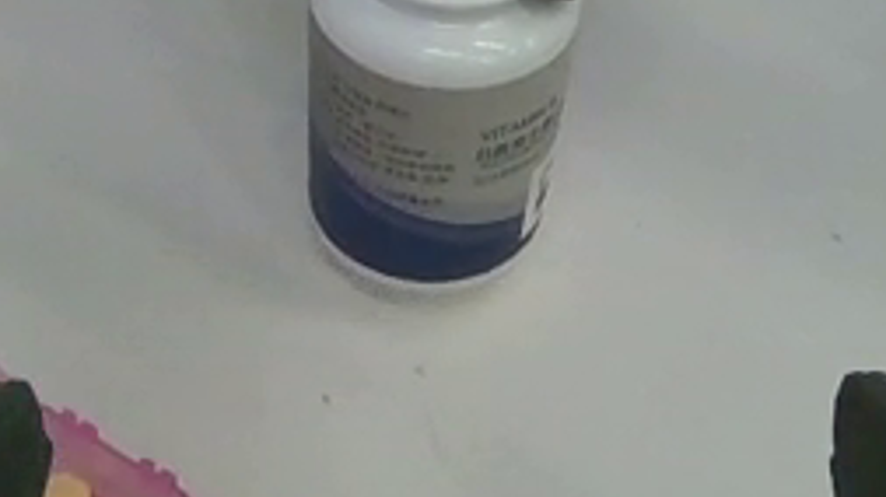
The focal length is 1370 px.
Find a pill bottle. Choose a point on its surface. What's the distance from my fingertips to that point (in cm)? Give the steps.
Where the fingertips would meet: at (433, 409), depth ≈ 14.9 cm
Pill bottle: at (439, 57), depth ≈ 23.3 cm
Forward = object depth - fingertip depth = 23.3 - 14.9 = 8.4 cm
Right of the fingertips ≈ 0.0 cm
Down from the fingertips ≈ -4.9 cm
Distance = √(forward² + right² + down²) = √(8.4² + 0.0² + (-4.9)²) = 9.7 cm
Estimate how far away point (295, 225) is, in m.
0.306
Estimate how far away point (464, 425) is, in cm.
28.0
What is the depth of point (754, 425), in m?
0.288
